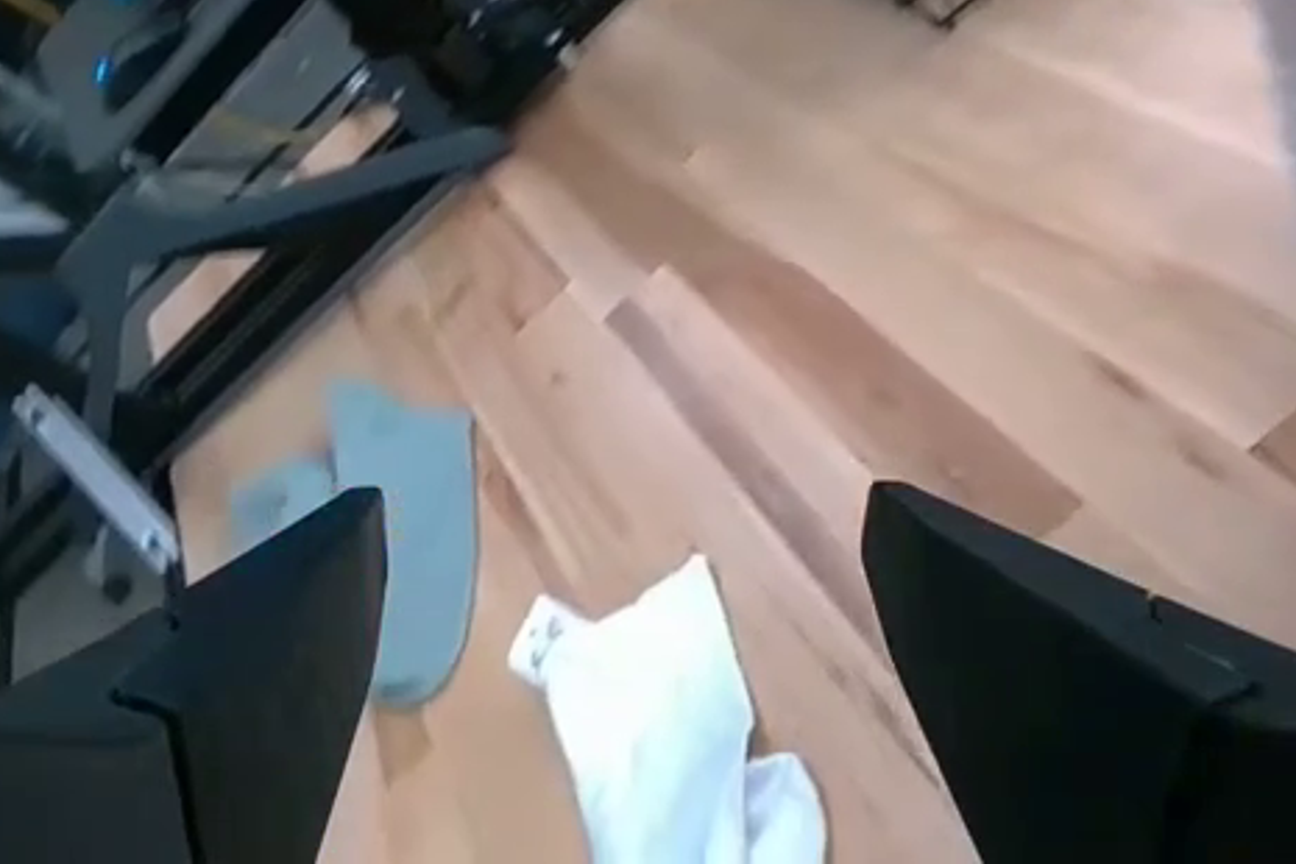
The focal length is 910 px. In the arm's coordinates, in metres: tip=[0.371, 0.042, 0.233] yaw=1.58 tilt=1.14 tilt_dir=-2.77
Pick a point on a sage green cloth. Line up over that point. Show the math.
Sage green cloth: at (405, 530)
Where the gripper would land: (1108, 832)
Gap right in the image ≈ -0.282 m
Gap up in the image ≈ 0.172 m
Image right, in the arm's axes = (cos(yaw), sin(yaw)) = (cos(1.58), sin(1.58)) = (-0.009, 1.000)
Image up, in the arm's axes = (-sin(yaw), cos(yaw)) = (-1.000, -0.009)
Move = gap right × image right + gap up × image up = -0.282 × (-0.009, 1.000) + 0.172 × (-1.000, -0.009) = (-0.169, -0.284) m
Target = tip + move = (0.371, 0.042) + (-0.169, -0.284) = (0.202, -0.242) m
Distance to move = √((-0.169)² + (-0.284)²) = 0.330 m
Lined up before the move (within 0.02 m)? 0.330 ≥ 0.02, so no
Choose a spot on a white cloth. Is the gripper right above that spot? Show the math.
White cloth: at (650, 714)
Where the gripper would land: (1108, 832)
Gap right in the image ≈ -0.144 m
Gap up in the image ≈ 0.054 m
Image right, in the arm's axes = (cos(yaw), sin(yaw)) = (cos(1.58), sin(1.58)) = (-0.009, 1.000)
Image up, in the arm's axes = (-sin(yaw), cos(yaw)) = (-1.000, -0.009)
Move = gap right × image right + gap up × image up = -0.144 × (-0.009, 1.000) + 0.054 × (-1.000, -0.009) = (-0.053, -0.144) m
Target = tip + move = (0.371, 0.042) + (-0.053, -0.144) = (0.318, -0.102) m
Distance to move = √((-0.053)² + (-0.144)²) = 0.153 m
Lined up (within 0.02 m)? 0.153 ≥ 0.02, so no
